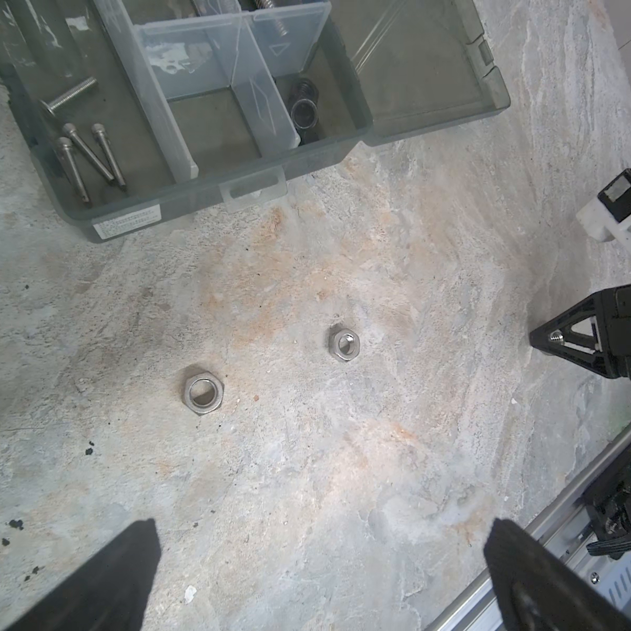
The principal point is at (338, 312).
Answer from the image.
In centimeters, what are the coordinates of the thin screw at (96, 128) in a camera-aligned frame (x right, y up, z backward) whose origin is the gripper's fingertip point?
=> [-13.8, 16.8, -12.1]
